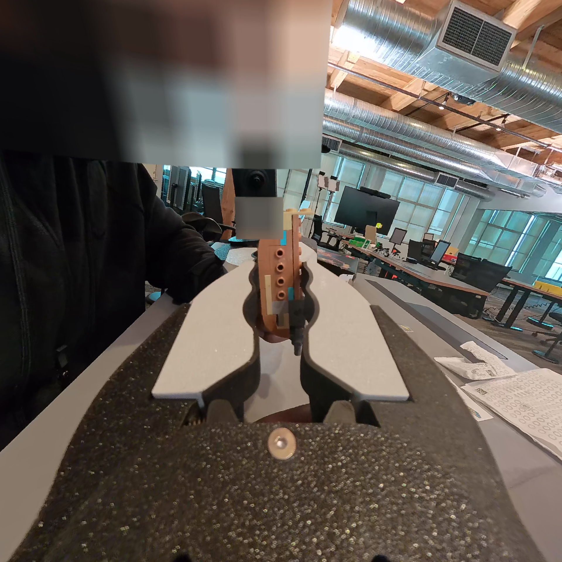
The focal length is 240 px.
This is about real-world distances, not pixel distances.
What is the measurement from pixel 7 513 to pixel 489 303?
240.79 inches

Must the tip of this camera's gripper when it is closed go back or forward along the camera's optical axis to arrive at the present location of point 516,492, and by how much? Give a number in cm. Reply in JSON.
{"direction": "forward", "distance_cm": 6.5}

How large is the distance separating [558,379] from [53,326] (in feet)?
2.083

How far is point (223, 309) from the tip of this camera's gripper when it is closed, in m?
0.061

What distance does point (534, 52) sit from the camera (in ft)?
8.731

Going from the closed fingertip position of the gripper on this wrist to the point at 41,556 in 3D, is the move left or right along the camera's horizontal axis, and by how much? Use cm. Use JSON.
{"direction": "left", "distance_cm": 3.9}

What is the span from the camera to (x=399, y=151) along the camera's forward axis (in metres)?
4.965

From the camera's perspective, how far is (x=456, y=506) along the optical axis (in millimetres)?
42

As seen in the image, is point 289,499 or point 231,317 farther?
point 231,317

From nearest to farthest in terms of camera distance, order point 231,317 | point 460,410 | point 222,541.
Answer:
point 222,541, point 460,410, point 231,317

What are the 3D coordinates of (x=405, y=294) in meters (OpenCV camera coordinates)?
(0.429, 0.046, 0.812)

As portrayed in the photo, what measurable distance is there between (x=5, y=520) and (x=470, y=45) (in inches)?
133.60

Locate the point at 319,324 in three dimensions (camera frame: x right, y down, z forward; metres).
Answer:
(0.014, 0.016, 0.085)

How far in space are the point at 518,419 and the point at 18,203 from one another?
54.1 centimetres

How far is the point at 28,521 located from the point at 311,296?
0.190 m

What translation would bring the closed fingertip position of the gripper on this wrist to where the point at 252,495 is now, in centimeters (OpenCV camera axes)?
(-0.5, 4.8, -10.1)

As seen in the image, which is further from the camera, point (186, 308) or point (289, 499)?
point (186, 308)

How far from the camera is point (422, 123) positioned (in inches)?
166.44

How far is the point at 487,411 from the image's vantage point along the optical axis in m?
0.309

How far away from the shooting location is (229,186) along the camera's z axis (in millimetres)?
3084

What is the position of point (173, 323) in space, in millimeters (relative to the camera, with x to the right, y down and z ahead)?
(-38, 15, 84)

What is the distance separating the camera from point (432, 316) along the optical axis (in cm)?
64.4

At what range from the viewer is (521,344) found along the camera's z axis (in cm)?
331.3

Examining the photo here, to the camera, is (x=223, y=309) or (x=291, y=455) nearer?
(x=291, y=455)

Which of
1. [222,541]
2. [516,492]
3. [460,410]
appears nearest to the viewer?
[222,541]

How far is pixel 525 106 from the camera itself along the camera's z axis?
253.3 cm

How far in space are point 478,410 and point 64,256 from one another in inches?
19.12
